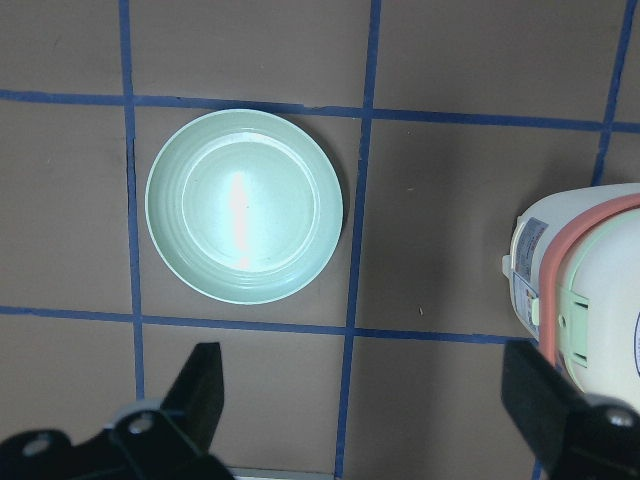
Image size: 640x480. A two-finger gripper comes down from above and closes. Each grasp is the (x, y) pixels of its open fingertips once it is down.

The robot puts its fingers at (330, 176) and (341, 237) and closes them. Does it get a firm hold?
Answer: No

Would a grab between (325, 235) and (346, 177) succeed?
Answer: No

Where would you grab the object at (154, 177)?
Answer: [[186, 114], [210, 153]]

